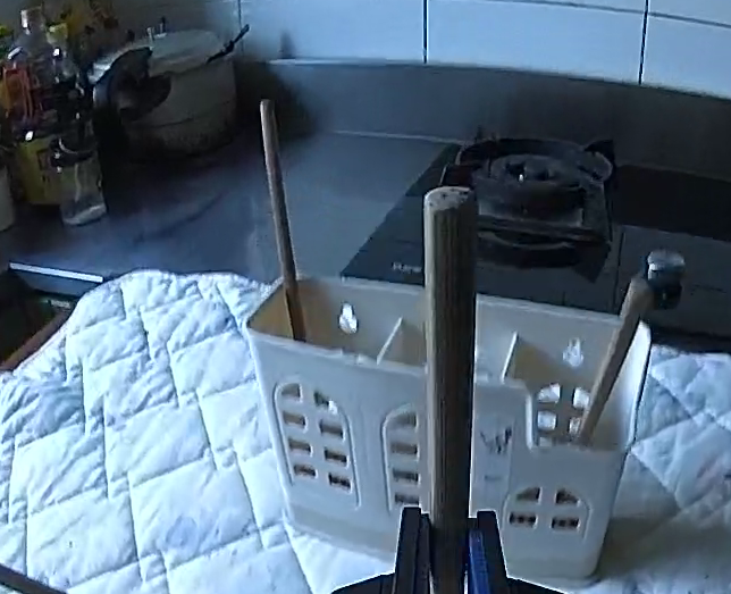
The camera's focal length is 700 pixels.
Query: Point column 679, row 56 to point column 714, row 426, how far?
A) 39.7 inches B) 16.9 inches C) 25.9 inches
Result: C
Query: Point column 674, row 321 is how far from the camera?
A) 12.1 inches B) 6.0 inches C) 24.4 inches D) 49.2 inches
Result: C
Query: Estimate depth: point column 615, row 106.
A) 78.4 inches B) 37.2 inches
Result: B
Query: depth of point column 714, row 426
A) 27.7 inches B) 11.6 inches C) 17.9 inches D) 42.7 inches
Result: C
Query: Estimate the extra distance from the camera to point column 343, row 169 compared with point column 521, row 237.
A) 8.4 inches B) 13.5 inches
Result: A
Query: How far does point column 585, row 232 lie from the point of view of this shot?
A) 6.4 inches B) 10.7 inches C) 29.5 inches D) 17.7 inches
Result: C
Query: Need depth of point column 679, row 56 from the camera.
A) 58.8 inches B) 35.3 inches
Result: B
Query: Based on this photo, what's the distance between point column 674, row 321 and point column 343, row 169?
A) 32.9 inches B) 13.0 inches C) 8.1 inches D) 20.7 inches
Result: D
